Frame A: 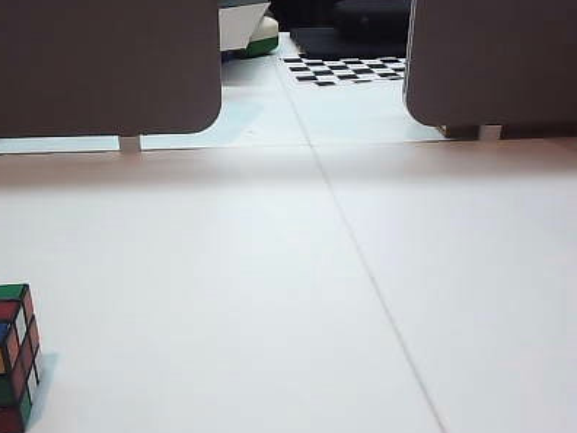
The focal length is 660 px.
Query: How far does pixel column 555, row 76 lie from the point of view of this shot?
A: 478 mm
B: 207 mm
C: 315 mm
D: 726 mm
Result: D
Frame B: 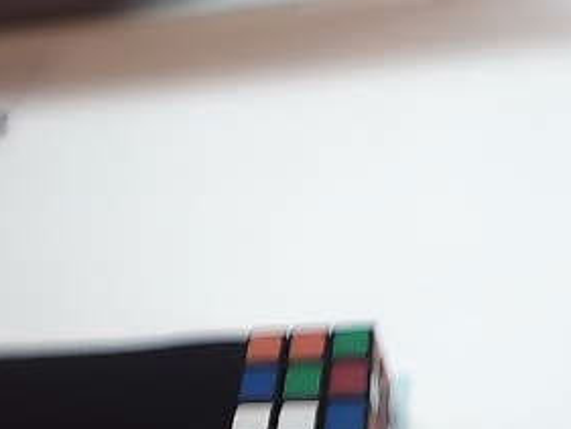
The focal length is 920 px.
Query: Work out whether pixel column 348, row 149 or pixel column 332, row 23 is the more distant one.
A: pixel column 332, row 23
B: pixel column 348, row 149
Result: A
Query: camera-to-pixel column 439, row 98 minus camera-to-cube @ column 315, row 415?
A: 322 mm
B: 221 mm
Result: B
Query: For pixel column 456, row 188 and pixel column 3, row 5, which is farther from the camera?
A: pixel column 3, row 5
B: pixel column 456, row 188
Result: A
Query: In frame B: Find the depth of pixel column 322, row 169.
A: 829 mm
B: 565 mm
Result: B
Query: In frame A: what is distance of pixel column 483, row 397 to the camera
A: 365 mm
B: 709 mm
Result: A
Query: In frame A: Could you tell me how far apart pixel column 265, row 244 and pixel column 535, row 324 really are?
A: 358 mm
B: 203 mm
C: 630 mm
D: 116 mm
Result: B
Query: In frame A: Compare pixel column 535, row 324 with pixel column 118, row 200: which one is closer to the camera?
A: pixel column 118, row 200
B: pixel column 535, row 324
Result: B
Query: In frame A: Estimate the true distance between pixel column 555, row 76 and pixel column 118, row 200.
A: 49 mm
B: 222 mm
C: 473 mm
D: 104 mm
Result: C
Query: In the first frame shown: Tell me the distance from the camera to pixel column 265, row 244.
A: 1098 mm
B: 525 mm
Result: B
